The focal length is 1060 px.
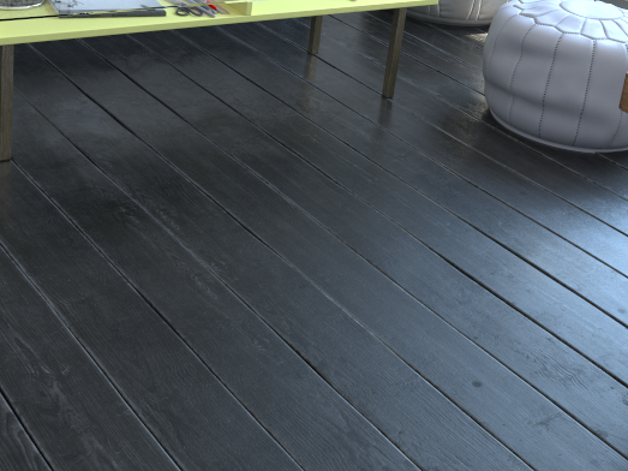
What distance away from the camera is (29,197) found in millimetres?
2559

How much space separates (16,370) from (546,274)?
47.1 inches

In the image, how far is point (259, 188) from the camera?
8.97ft

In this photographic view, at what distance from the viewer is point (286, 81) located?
3430mm

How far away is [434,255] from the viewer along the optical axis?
252cm

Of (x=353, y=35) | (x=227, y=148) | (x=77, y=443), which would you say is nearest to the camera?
(x=77, y=443)

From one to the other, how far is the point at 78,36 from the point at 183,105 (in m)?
0.61

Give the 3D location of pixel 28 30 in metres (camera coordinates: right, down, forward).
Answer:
(-0.68, -0.49, 2.53)

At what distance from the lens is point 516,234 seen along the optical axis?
8.71 ft

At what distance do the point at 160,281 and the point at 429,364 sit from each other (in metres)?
0.59

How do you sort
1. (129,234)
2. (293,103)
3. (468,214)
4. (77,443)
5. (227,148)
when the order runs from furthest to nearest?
1. (293,103)
2. (227,148)
3. (468,214)
4. (129,234)
5. (77,443)

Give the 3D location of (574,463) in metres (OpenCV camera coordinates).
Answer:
(0.46, 0.40, 1.93)

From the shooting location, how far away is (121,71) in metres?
3.34

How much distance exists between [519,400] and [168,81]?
170 cm

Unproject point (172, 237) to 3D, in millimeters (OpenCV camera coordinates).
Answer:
(-319, 0, 2458)

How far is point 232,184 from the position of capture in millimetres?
2735

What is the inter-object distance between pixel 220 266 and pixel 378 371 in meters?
0.47

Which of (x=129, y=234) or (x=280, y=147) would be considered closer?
(x=129, y=234)

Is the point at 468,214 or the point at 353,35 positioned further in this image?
the point at 353,35

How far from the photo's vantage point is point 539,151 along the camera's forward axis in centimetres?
314

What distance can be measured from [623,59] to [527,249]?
786mm

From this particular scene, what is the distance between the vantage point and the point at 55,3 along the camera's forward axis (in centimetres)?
1079
